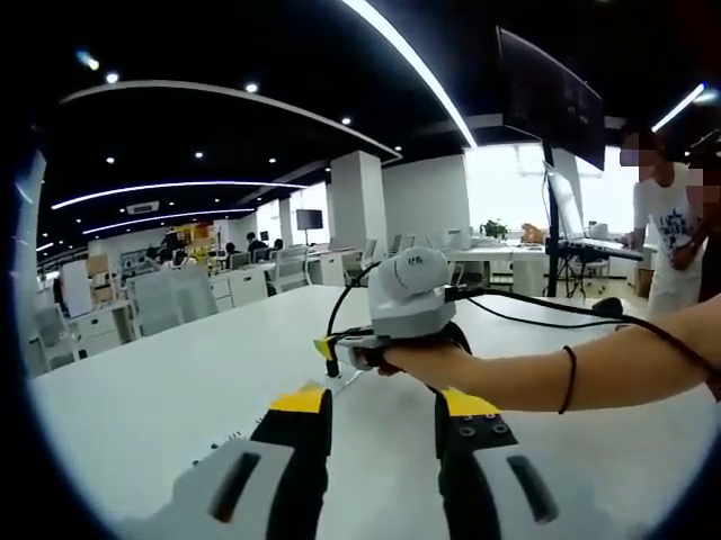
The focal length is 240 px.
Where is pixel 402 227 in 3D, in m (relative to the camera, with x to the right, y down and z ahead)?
(0.534, -1.106, 5.306)

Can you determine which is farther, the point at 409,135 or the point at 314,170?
the point at 314,170

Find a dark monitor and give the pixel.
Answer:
[552,96]

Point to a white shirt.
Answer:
(667, 225)

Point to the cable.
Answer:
(337, 305)

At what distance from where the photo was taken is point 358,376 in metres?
0.32

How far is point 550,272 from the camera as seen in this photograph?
2.199 ft

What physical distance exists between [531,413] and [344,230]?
4310 millimetres

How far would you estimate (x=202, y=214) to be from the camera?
4857 mm

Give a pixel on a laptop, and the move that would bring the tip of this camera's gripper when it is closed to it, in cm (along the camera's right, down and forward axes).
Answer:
(569, 214), offset (57.8, -23.9, 40.5)

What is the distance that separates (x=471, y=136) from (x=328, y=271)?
311.1 centimetres

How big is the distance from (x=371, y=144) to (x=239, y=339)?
14.992ft

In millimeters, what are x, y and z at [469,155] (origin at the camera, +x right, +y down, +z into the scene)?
(1781, -2393, 4033)

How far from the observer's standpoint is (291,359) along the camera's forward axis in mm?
374

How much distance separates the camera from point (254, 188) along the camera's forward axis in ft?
16.77

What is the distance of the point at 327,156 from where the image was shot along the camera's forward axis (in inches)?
177.75

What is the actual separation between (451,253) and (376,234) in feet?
7.85

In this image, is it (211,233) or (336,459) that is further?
(211,233)

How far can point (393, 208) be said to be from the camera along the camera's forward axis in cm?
534.6

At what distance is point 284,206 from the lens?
5664 mm

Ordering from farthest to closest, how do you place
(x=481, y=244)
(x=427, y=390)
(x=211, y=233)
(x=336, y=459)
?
(x=211, y=233)
(x=481, y=244)
(x=427, y=390)
(x=336, y=459)
